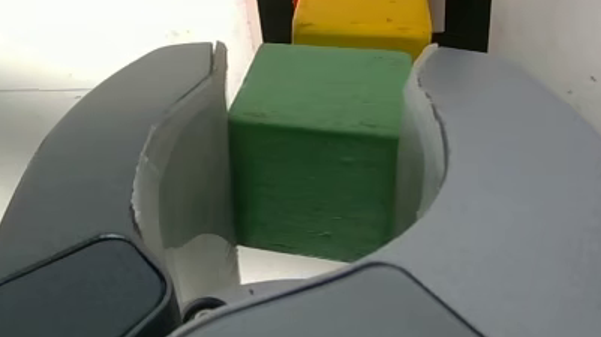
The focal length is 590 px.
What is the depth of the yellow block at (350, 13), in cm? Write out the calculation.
True size ≈ 4.0 cm
Opposite edges: (296, 11), (429, 17)
Apparent size = √((429 − 296)² + (17 − 11)²) = 133 px
Depth = focal length × true size ÷ apparent size = 590 × 4.0 ÷ 133 = 17.7 cm
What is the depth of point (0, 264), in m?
0.073
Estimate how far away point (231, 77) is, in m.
0.286
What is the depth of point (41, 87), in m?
0.314
